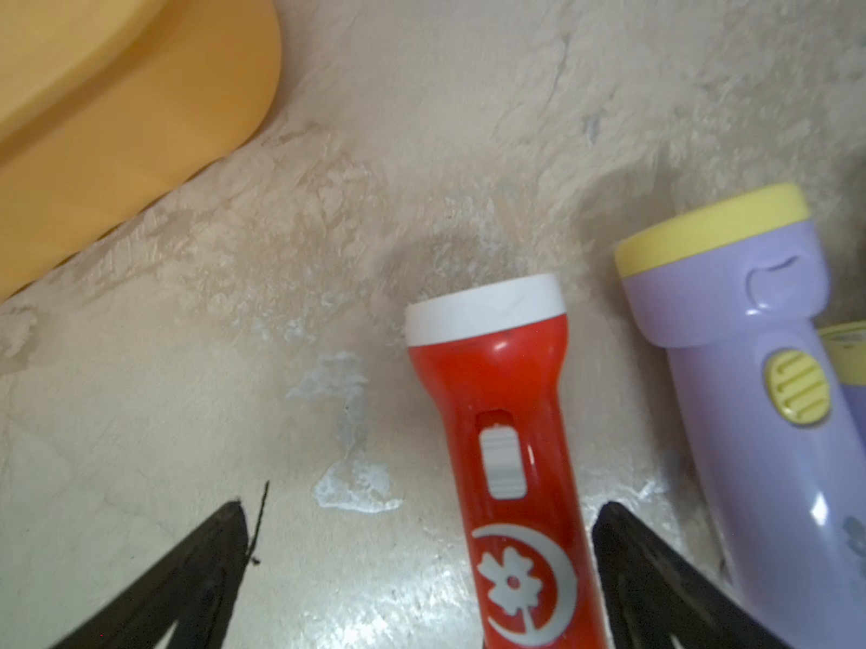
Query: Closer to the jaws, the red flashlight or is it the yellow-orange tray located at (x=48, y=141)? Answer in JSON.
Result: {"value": "red flashlight"}
